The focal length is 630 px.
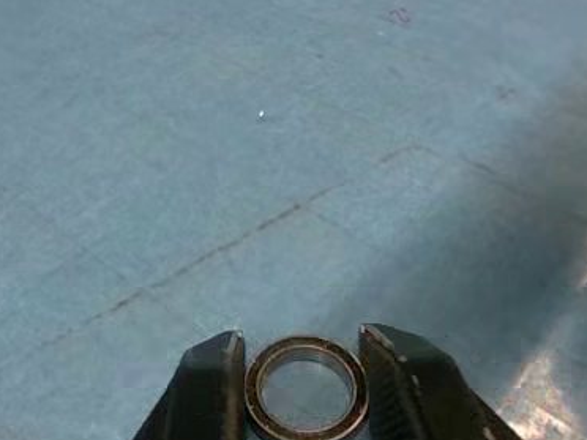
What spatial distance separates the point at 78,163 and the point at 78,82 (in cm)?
3.5

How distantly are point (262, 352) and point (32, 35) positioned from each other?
0.137 meters

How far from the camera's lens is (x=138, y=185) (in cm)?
13.9

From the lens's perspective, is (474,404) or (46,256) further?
(46,256)

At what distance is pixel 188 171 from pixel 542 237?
0.076 meters

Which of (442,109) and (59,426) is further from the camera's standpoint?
(442,109)

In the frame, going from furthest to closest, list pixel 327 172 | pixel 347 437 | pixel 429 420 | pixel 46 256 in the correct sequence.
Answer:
pixel 327 172
pixel 46 256
pixel 347 437
pixel 429 420

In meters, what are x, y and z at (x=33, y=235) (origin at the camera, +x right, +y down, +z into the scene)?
(-0.054, 0.003, 0.127)

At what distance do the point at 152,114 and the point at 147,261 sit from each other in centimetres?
5.1

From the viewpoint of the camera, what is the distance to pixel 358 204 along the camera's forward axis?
136 millimetres

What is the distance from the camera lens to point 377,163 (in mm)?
146

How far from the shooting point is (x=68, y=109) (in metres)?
0.161

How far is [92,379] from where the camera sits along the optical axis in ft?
0.338

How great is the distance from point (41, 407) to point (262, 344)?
0.126 ft

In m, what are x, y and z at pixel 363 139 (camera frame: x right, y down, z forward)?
(0.016, -0.019, 0.152)

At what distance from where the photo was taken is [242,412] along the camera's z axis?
0.088 m

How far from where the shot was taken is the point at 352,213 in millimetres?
133

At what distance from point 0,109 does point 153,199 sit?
0.188 ft

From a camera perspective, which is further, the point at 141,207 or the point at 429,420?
the point at 141,207

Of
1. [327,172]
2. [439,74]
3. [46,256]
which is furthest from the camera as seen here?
[439,74]

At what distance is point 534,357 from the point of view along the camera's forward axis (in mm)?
109

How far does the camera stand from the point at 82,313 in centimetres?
11.3

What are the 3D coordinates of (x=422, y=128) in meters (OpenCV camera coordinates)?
(0.031, -0.021, 0.155)
